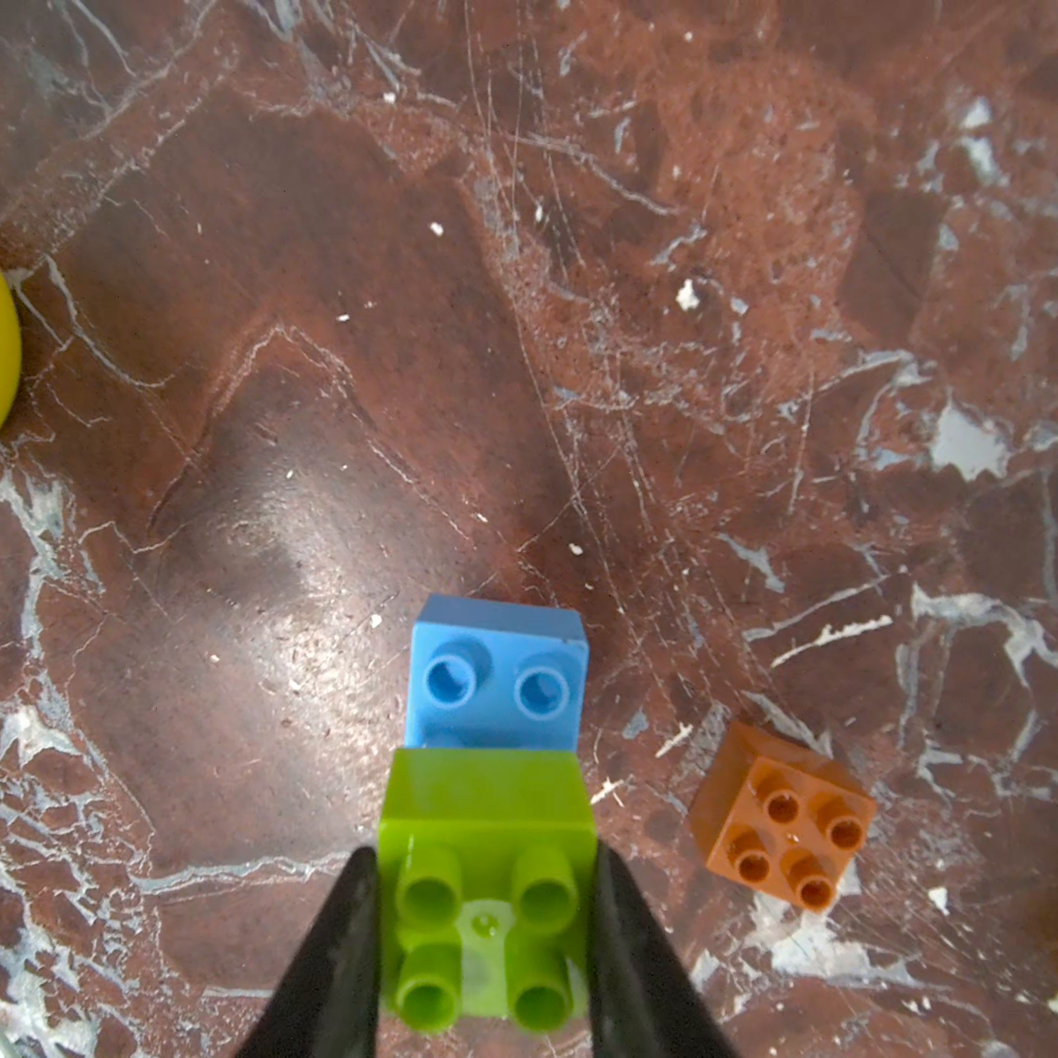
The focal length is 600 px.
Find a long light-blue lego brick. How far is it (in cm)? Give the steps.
Position in the image: (495, 692)
Opposite edges: (411, 670), (585, 686)
Size in pixels = sqrt((585 - 411)**2 + (686 - 670)**2) = 175 px
Physical size ~ 3.1 cm
Distance from the camera = focal length * physical size / size in pixels = 600 * 3.1 / 175 = 10.6 cm
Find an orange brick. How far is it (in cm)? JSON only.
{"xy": [778, 817], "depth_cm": 14.4}
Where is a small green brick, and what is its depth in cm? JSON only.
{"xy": [484, 839], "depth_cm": 8.6}
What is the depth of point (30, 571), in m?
0.173
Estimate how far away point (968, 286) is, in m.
0.143
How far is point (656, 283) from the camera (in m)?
0.148
